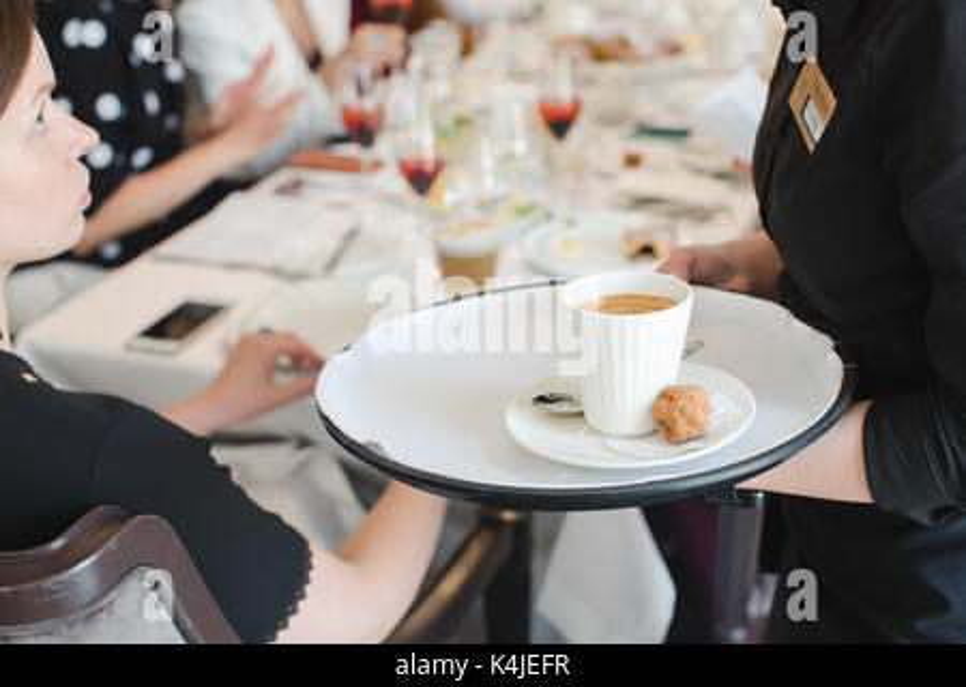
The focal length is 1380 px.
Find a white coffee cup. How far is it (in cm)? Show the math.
Position in the image: (627, 348)
Edges: (619, 434), (636, 273)
Size in the image = √((636 − 619)² + (434 − 273)²) = 162 px
Physical size ≈ 9.9 cm
Distance from the camera = focal length × physical size / size in the image = 1380 × 9.9 / 162 = 84.3 cm
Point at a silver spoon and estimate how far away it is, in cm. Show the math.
Position in the image: (574, 400)
Edges: (542, 408), (703, 344)
Size in the image = √((703 − 542)² + (408 − 344)²) = 173 px
Physical size ≈ 11.1 cm
Distance from the camera = focal length × physical size / size in the image = 1380 × 11.1 / 173 = 88.5 cm
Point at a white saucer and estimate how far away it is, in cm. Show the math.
Position in the image: (627, 449)
Edges: (511, 434), (754, 415)
Size in the image = √((754 − 511)² + (434 − 415)²) = 244 px
Physical size ≈ 15.0 cm
Distance from the camera = focal length × physical size / size in the image = 1380 × 15.0 / 244 = 84.8 cm
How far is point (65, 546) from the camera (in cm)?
81.2
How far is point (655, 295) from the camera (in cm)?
87.4
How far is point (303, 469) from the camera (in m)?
1.32
